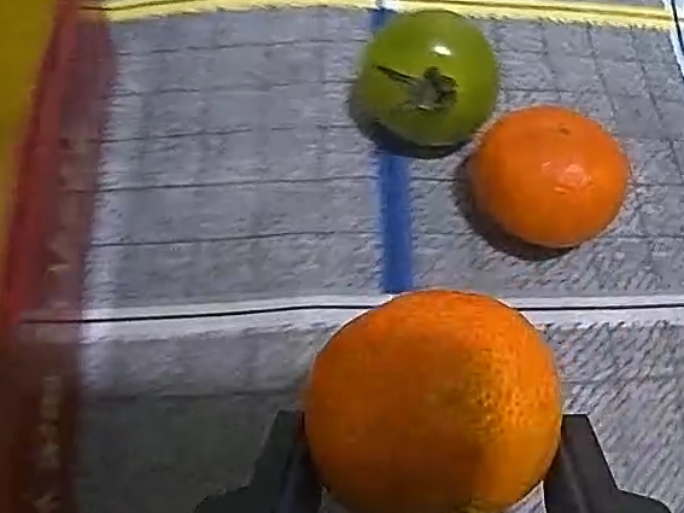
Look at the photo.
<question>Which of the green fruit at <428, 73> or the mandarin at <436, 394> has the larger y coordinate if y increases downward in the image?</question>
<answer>The mandarin.</answer>
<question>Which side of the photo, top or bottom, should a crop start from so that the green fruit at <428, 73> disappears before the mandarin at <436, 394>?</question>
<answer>Top.</answer>
